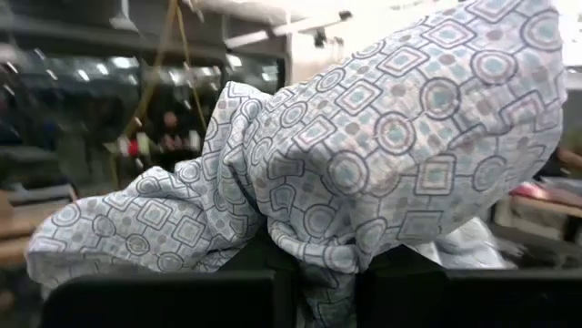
**Question:** Can you tell how far the point at (549, 47) is from the camera (centimeters)?
**Answer:** 7.1 cm

**Question:** Can you measure the point at (109, 237) to the point at (433, 179) (centimeters)?
**Answer:** 10.0 cm

**Question:** Which lies at a shorter distance from the camera: the point at (77, 98) or the point at (433, 179)?
**Answer:** the point at (433, 179)

**Question:** how much further back is the point at (109, 237) compared to the point at (506, 158)
In centimeters, please.
**Answer:** 2.4 cm

